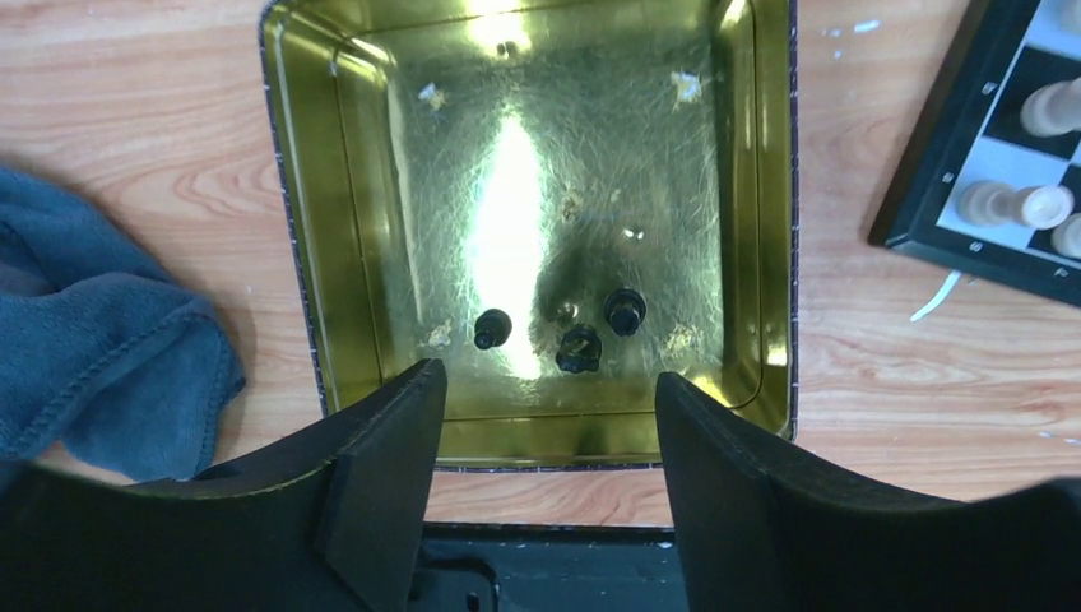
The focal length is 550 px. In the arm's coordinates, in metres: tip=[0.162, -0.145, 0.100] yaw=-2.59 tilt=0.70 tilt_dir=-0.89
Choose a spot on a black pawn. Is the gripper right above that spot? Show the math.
Black pawn: pixel (625, 305)
Spot straight below the gripper: (572, 318)
Gap right in the image ≈ 0.022 m
Gap up in the image ≈ 0.007 m
Image right, in the arm's axes = (cos(yaw), sin(yaw)) = (cos(-2.59), sin(-2.59)) = (-0.852, -0.524)
Image up, in the arm's axes = (-sin(yaw), cos(yaw)) = (0.524, -0.852)
Move = gap right × image right + gap up × image up = 0.022 × (-0.852, -0.524) + 0.007 × (0.524, -0.852) = (-0.015, -0.017) m
New position = tip + move = (0.162, -0.145) + (-0.015, -0.017) = (0.147, -0.162) m
Distance to move = √((-0.015)² + (-0.017)²) = 0.023 m
Lined up (within 0.02 m)? 0.023 ≥ 0.02, so no
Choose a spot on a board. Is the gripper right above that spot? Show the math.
Board: pixel (1015, 50)
Spot straight below the gripper: (572, 318)
Gap right in the image ≈ 0.150 m
Gap up in the image ≈ 0.103 m
Image right, in the arm's axes = (cos(yaw), sin(yaw)) = (cos(-2.59), sin(-2.59)) = (-0.852, -0.524)
Image up, in the arm's axes = (-sin(yaw), cos(yaw)) = (0.524, -0.852)
Move = gap right × image right + gap up × image up = 0.150 × (-0.852, -0.524) + 0.103 × (0.524, -0.852) = (-0.074, -0.166) m
New position = tip + move = (0.162, -0.145) + (-0.074, -0.166) = (0.088, -0.311) m
Distance to move = √((-0.074)² + (-0.166)²) = 0.182 m
Lined up (within 0.02 m)? 0.182 ≥ 0.02, so no
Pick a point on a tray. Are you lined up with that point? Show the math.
Tray: pixel (534, 147)
Spot straight below the gripper: (572, 318)
Gap right in the image ≈ -0.018 m
Gap up in the image ≈ 0.071 m
Image right, in the arm's axes = (cos(yaw), sin(yaw)) = (cos(-2.59), sin(-2.59)) = (-0.852, -0.524)
Image up, in the arm's axes = (-sin(yaw), cos(yaw)) = (0.524, -0.852)
Move = gap right × image right + gap up × image up = -0.018 × (-0.852, -0.524) + 0.071 × (0.524, -0.852) = (0.053, -0.051) m
New position = tip + move = (0.162, -0.145) + (0.053, -0.051) = (0.215, -0.196) m
Distance to move = √(0.053² + (-0.051)²) = 0.074 m
Lined up (within 0.02 m)? 0.074 ≥ 0.02, so no
